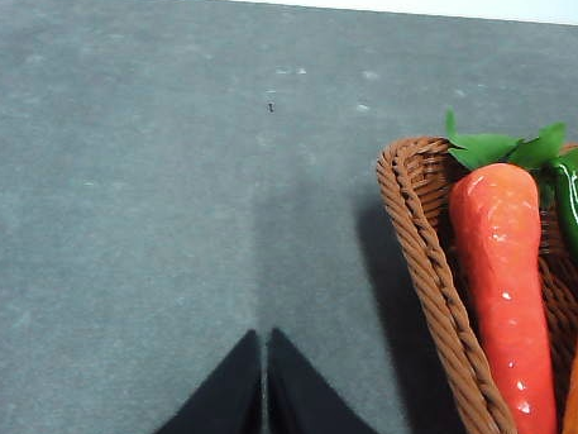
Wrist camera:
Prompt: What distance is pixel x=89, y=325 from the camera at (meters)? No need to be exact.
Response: Roughly 0.27 meters.

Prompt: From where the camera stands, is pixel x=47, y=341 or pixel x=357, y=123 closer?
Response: Pixel x=47, y=341 is nearer.

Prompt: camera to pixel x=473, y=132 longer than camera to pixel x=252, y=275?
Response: yes

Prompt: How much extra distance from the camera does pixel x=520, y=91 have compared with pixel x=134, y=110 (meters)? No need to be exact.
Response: Around 0.10 meters deeper.

